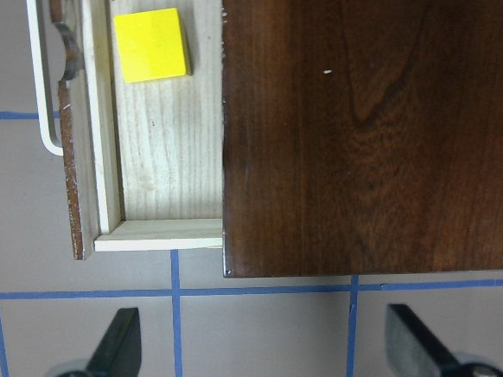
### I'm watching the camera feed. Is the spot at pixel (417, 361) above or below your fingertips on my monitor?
In the frame, the spot at pixel (417, 361) is below the fingertips.

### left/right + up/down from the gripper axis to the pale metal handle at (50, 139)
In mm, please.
It's 166 mm to the left and 63 mm up in the gripper's frame.

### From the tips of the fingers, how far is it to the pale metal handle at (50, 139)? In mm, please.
Estimated at 258 mm.

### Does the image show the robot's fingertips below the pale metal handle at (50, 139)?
Yes.

